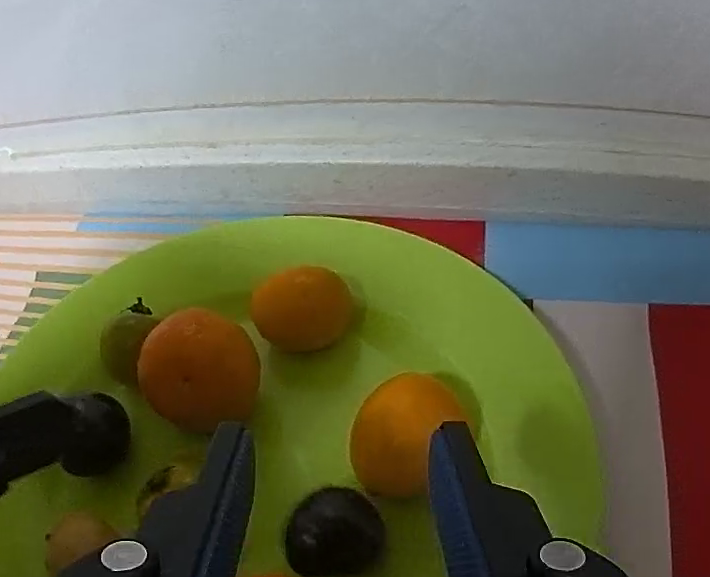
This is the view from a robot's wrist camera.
Operator: please estimate depth for the plum at pixel (335, 532)
Robot: 15.6 cm
Operator: Between the plate at pixel (533, 387) and the spot at pixel (26, 460), what's closest to the camera?
Robot: The spot at pixel (26, 460)
Operator: How far is the spot at pixel (704, 467) from me, looking through this camera?
Robot: 17.5 cm
Operator: Given the spot at pixel (88, 45) and the spot at pixel (1, 473), return the one farther from the camera.
Robot: The spot at pixel (88, 45)
Operator: Checking: how far is the spot at pixel (306, 225) from my camera right now?
Robot: 24.7 cm
Operator: Guess how far the spot at pixel (92, 164) is from the lens.
Robot: 26.8 cm
Operator: Camera distance of the spot at pixel (604, 546)?
Robot: 16.4 cm
